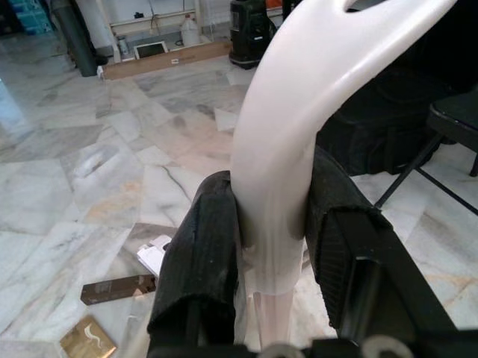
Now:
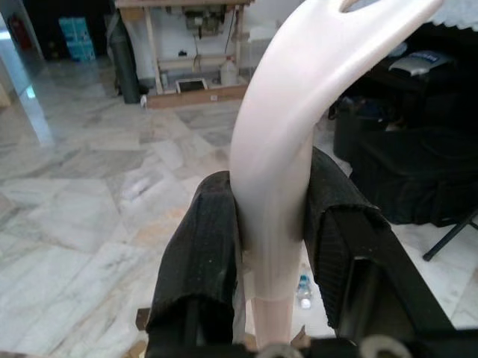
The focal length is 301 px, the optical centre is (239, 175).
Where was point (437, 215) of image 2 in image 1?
[390, 163]
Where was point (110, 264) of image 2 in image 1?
[61, 244]
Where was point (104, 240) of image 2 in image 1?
[56, 220]
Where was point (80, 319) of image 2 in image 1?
[29, 301]
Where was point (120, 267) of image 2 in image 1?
[71, 246]
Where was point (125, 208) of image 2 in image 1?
[78, 186]
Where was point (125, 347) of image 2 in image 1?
[73, 323]
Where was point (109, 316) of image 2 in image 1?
[58, 295]
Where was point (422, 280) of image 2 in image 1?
on the gripper
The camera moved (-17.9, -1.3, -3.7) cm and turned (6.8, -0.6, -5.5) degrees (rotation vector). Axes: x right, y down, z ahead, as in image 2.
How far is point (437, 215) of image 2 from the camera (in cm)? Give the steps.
In image 1: (390, 163)
Lens distortion: small
With the camera's turn undone = (390, 163) rotated by (-6.8, 0.6, 5.5) degrees = (393, 214)
Shift in x = 393 - 437 = -44 px
Pixels from centre = 393 - 239 = 154 px
Depth = (focal length × move right - pixels from centre × move ahead) / shift = (301 × (-17.9) - 154 × (-3.7)) / (-44) = (-5387.9 - (-569.8)) / (-44) = -4818.1 / (-44) = 109.5 cm
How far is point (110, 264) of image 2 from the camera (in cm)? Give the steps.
In image 1: (61, 244)
Lens distortion: small
With the camera's turn undone = (61, 244) rotated by (-6.8, 0.6, 5.5) degrees = (52, 264)
Shift in x = 52 - 110 = -58 px
Pixels from centre = 52 - 239 = -187 px
Depth = (focal length × move right - pixels from centre × move ahead) / shift = (301 × (-17.9) - (-187) × (-3.7)) / (-58) = (-5387.9 - 691.9) / (-58) = -6079.8 / (-58) = 104.8 cm
